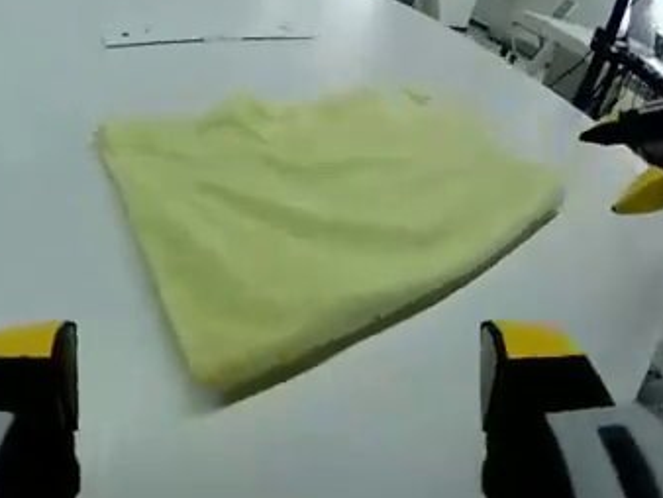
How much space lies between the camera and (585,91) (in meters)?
0.857

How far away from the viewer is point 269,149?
312 millimetres

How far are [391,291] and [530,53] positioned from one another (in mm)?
3088

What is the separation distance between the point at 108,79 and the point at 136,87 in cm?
3.5

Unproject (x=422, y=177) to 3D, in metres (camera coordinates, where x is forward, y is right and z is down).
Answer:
(0.342, 0.078, -0.058)

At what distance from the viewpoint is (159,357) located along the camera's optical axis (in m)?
0.184

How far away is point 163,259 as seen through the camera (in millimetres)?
219

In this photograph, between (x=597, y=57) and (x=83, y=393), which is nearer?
(x=83, y=393)

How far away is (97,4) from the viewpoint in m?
0.476

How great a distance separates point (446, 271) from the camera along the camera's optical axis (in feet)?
0.887

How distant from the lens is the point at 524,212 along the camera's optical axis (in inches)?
13.54

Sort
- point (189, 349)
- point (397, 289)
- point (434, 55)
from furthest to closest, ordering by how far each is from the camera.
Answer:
point (434, 55), point (397, 289), point (189, 349)

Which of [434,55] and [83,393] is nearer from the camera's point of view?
[83,393]

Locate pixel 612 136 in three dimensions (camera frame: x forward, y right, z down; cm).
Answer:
(32.5, 27.8, -8.8)

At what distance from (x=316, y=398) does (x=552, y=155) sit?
433 mm

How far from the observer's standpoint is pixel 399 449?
0.184 meters

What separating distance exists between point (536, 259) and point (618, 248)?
14.0 centimetres

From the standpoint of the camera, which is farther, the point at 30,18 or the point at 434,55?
the point at 434,55

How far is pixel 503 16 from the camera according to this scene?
408.2 cm

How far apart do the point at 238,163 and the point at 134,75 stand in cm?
18.9

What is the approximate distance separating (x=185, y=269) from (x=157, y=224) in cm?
3.8

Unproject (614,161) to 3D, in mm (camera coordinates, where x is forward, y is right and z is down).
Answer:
(524, 445, -102)

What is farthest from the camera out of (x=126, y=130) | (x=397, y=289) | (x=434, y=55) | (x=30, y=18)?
(x=434, y=55)
